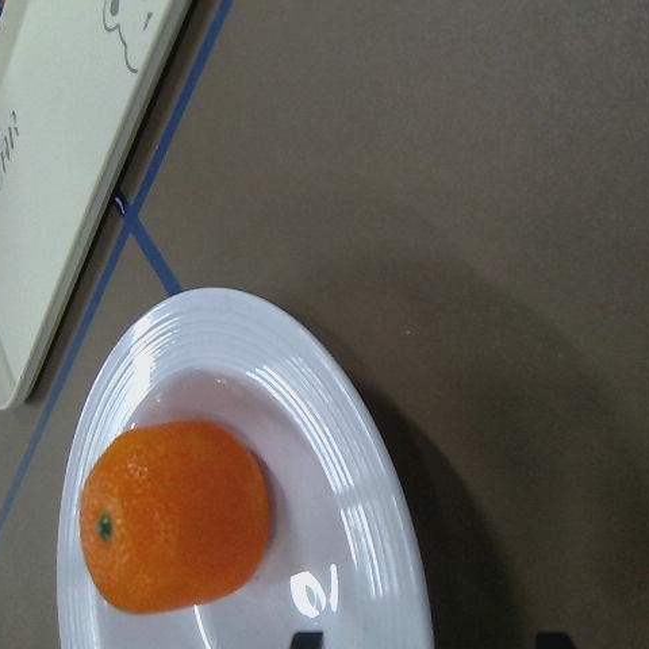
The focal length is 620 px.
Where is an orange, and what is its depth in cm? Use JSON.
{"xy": [176, 506], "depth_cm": 20.0}
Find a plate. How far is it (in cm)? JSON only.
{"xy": [215, 354], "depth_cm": 22.7}
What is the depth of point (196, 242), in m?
0.30
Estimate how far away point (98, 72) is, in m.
0.39
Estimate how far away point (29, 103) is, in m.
0.47
